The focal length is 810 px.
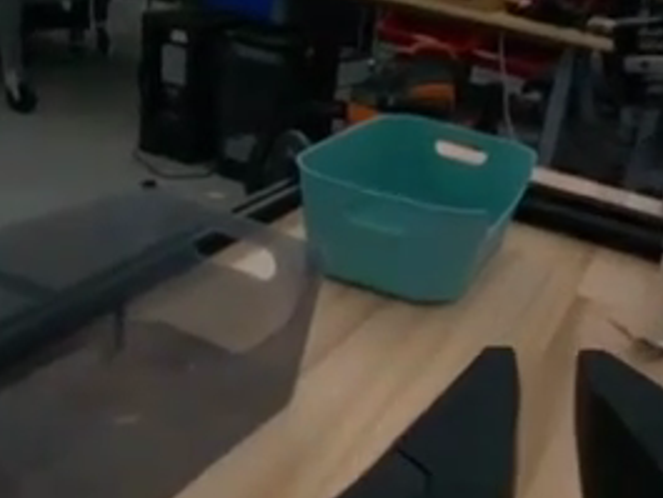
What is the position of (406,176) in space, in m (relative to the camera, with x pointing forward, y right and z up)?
(0.722, 0.069, 0.065)

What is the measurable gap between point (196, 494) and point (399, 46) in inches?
135.37

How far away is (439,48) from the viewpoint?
3.421 m

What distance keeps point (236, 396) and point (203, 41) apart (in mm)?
2865

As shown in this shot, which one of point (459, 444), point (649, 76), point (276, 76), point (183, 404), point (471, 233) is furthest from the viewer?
point (276, 76)

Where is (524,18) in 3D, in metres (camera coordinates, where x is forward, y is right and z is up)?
(2.784, 0.678, 0.812)

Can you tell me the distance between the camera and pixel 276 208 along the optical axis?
67.5 centimetres

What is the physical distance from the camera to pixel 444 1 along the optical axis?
285.1 cm

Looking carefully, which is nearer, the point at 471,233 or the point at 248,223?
the point at 248,223

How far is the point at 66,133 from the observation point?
11.203 ft

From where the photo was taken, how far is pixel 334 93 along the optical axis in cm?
332.0

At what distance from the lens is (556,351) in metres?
0.531

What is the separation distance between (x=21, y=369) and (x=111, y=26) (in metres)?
4.344

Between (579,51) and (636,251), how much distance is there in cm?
236.8

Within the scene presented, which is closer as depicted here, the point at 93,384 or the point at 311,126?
the point at 93,384

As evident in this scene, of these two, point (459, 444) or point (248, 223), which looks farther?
point (248, 223)

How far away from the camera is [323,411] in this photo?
45.0 centimetres

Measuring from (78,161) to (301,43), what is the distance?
3.000 feet

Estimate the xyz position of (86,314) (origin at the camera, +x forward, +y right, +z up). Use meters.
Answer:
(0.497, -0.137, -0.037)

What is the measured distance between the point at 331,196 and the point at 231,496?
230 mm

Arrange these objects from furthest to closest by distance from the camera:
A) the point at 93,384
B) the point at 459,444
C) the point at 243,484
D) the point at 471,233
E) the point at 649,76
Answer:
the point at 471,233
the point at 649,76
the point at 93,384
the point at 243,484
the point at 459,444

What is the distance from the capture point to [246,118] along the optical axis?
10.255 feet

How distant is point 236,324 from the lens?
0.486 metres
